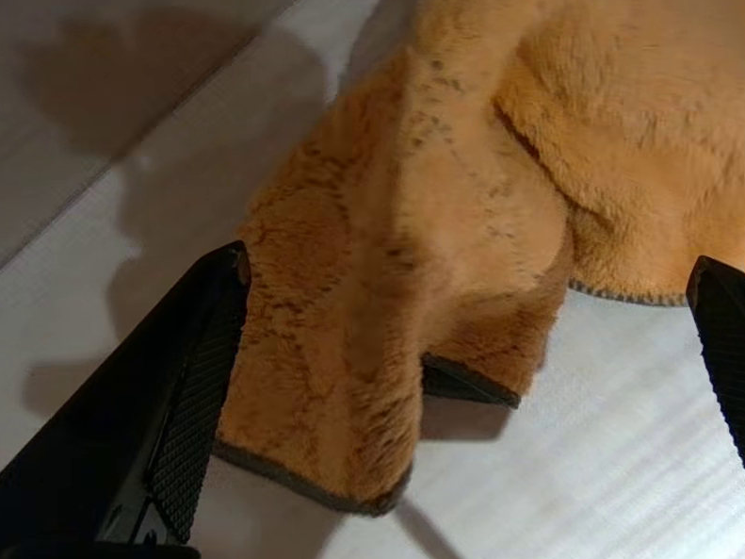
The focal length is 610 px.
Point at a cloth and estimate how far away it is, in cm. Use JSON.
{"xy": [526, 162], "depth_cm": 15.4}
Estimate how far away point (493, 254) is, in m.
0.140
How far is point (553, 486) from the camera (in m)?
0.196
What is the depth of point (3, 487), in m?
0.067
